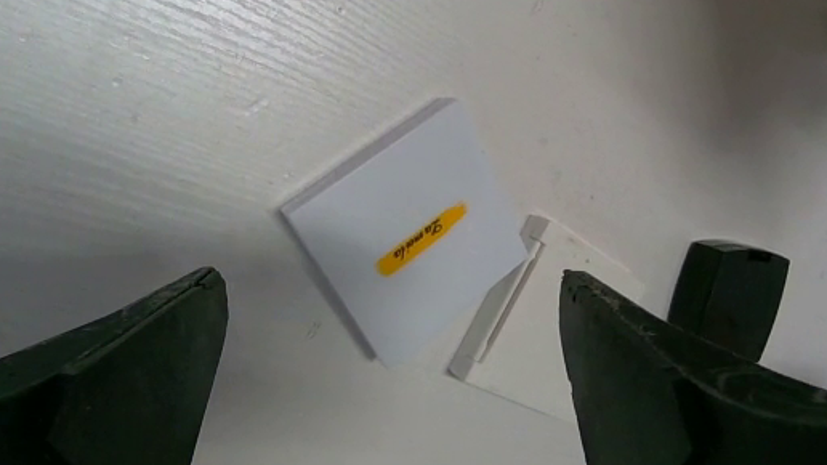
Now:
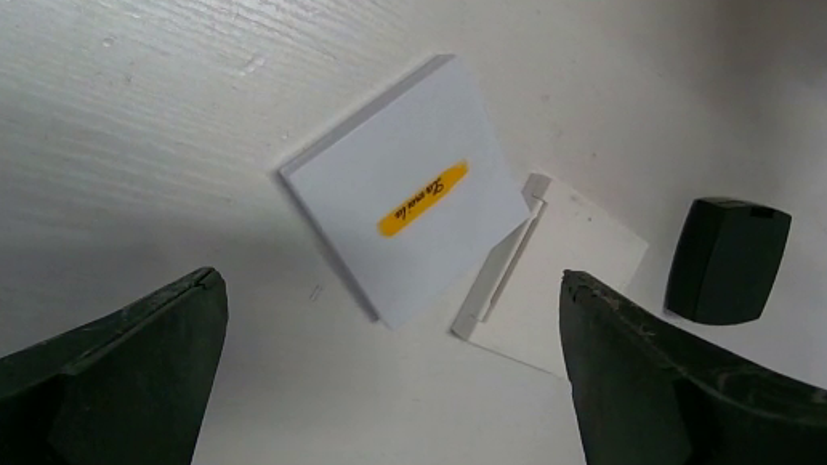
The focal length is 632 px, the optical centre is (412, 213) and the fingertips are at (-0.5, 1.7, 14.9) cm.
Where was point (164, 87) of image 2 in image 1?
[170, 126]
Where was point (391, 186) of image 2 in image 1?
[390, 225]
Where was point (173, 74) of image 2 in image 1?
[180, 113]
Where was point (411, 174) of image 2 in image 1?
[411, 214]
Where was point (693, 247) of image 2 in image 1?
[690, 290]
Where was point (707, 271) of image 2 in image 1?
[705, 315]
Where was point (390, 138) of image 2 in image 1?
[390, 179]
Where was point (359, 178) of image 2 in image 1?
[359, 218]
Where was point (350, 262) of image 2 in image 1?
[347, 300]
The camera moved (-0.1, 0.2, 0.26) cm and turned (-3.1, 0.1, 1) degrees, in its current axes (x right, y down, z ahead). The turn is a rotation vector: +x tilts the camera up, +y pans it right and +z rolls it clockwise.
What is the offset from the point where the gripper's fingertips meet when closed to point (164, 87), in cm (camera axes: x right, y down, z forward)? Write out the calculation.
Match in image 1: (170, 126)
Lens distortion: small
With the camera's turn undone = (170, 126) rotated by (3.1, -0.1, -1) degrees = (165, 95)
Parallax in y = 95 - 87 = 8 px, too small to triangulate
Depth ≈ 18.9 cm
Right of the camera = (x - centre x) * depth / focal length = (164 - 412) * 18.9 / 632 = -7.4 cm
Down from the camera = (y - centre y) * depth / focal length = (87 - 213) * 18.9 / 632 = -3.8 cm
From the fingertips = (right, down, depth) - fingertips = (-7.4, -3.8, 18.9) - (-0.5, 1.7, 14.9) = (-6.9, -5.5, 4.0) cm
If I closed now, would that point be between the fingertips? no
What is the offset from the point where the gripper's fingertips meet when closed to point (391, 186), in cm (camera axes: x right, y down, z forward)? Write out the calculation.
Match in image 1: (390, 225)
Lens distortion: small
With the camera's turn undone = (390, 225) rotated by (3.1, -0.1, -1) degrees = (389, 191)
Parallax in y = 191 - 186 = 5 px, too small to triangulate
Depth ≈ 23.1 cm
Right of the camera = (x - centre x) * depth / focal length = (391 - 412) * 23.1 / 632 = -0.8 cm
Down from the camera = (y - centre y) * depth / focal length = (186 - 213) * 23.1 / 632 = -1.0 cm
From the fingertips = (right, down, depth) - fingertips = (-0.8, -1.0, 23.1) - (-0.5, 1.7, 14.9) = (-0.3, -2.7, 8.2) cm
If I closed now, would that point be between the fingertips? no
